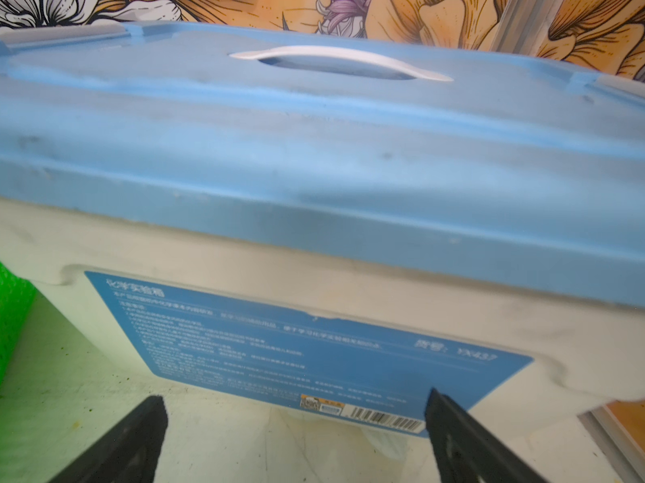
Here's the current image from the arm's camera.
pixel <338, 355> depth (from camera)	0.112 m
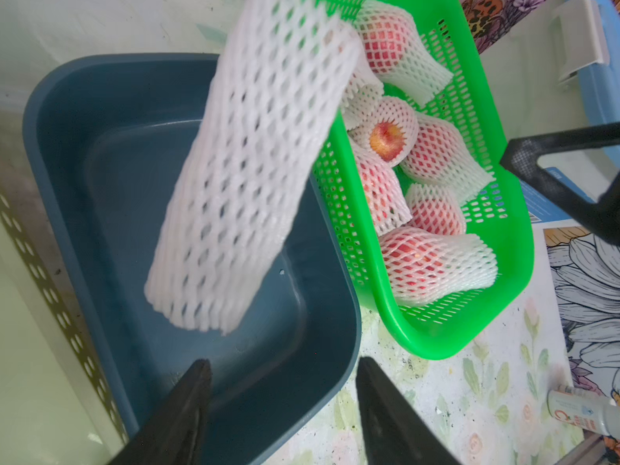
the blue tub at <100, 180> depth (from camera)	0.183 m
